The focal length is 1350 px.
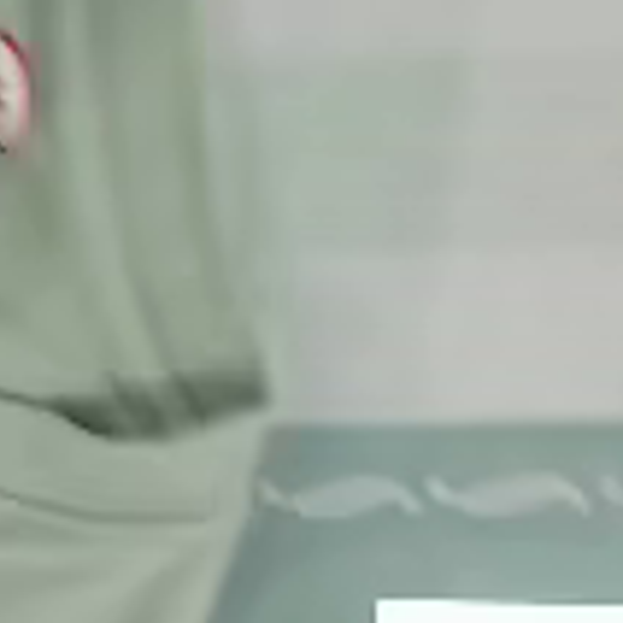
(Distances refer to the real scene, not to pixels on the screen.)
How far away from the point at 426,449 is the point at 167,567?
0.210 ft

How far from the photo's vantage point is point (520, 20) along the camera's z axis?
0.257 meters

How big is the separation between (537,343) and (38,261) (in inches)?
4.05

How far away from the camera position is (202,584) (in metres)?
0.304

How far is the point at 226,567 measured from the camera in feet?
0.993

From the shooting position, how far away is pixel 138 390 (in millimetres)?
283

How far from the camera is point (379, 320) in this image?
0.280 metres

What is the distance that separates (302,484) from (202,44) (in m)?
0.098

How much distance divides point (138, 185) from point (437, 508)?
0.322ft

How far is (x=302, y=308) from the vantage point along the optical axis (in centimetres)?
27.7

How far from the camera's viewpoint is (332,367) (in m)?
0.283

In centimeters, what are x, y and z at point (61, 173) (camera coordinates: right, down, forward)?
(-4.8, -2.7, 26.1)

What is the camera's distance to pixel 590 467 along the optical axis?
0.973 ft

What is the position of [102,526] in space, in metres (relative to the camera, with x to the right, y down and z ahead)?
(-0.046, 0.048, 0.296)

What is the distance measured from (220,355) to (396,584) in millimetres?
71

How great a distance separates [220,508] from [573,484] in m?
0.076

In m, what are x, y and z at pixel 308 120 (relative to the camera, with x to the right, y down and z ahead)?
(-0.001, -0.036, 0.261)

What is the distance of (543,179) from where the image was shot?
27.0 centimetres
